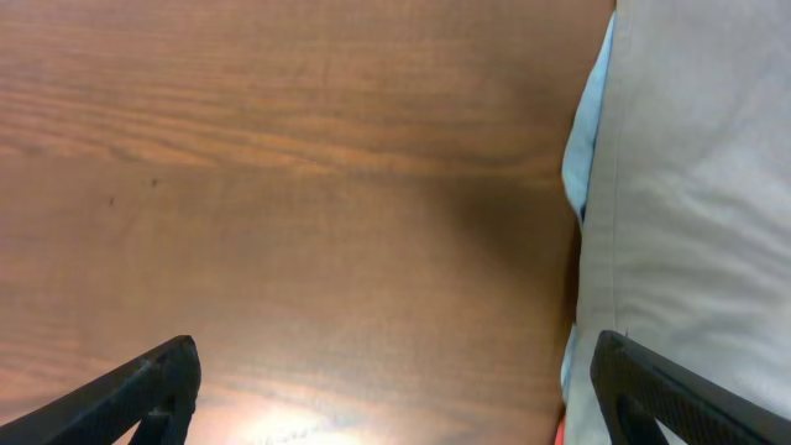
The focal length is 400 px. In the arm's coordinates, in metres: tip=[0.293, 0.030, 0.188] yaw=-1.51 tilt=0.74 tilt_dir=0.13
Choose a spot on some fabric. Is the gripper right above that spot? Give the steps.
Fabric: at (685, 277)
Where the gripper would land: (410, 354)
Gap right in the picture: about 0.188 m
Gap up in the picture: about 0.052 m
Picture right, in the arm's axes = (cos(yaw), sin(yaw)) = (cos(-1.51), sin(-1.51)) = (0.061, -0.998)
Picture up, in the arm's axes = (-sin(yaw), cos(yaw)) = (0.998, 0.061)
Move = gap right * picture right + gap up * picture up = 0.188 * (0.061, -0.998) + 0.052 * (0.998, 0.061) = (0.063, -0.184) m
Target = tip + move = (0.293, 0.030) + (0.063, -0.184) = (0.356, -0.154) m
Length of the move = sqrt(0.063^2 + (-0.184)^2) = 0.194 m
Lined up (within 0.02 m)? 0.194 >= 0.02, so no
